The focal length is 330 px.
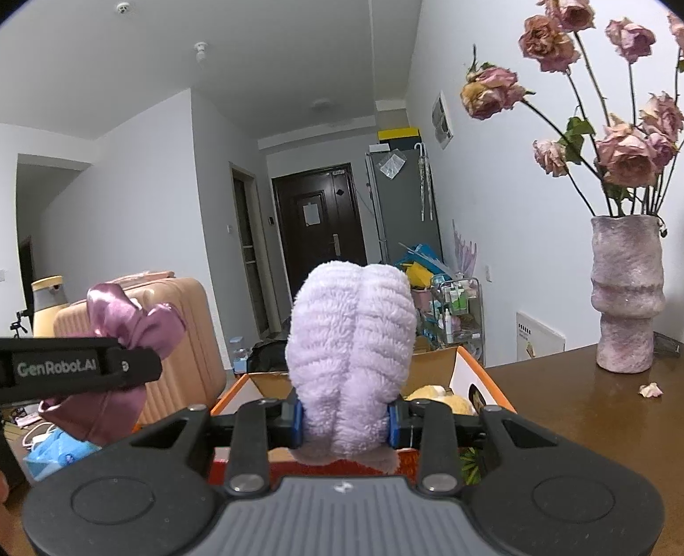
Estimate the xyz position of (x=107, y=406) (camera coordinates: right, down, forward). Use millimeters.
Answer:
(-118, 60, 124)

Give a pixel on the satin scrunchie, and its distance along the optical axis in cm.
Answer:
(123, 317), 15.2 cm

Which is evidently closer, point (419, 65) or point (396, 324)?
point (396, 324)

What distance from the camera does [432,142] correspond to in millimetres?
2500

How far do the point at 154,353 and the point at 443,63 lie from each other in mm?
2167

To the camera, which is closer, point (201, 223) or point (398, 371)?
point (398, 371)

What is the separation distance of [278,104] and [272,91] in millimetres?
363

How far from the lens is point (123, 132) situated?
2.583 meters

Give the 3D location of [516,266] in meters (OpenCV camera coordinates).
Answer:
(0.772, -0.065, 1.318)

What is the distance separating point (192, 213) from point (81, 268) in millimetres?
1611

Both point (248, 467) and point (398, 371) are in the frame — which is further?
point (398, 371)

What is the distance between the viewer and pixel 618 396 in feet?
1.014

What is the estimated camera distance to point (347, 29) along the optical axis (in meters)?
2.101

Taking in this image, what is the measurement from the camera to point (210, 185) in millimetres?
2856

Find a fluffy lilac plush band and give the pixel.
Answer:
[351,344]

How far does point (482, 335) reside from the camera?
1.929m

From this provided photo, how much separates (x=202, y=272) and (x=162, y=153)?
4.019ft

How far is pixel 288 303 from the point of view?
15.915 ft

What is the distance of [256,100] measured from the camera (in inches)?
125.60

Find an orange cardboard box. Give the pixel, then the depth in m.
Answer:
(481, 379), 0.347 m

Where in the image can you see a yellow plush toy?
(437, 395)
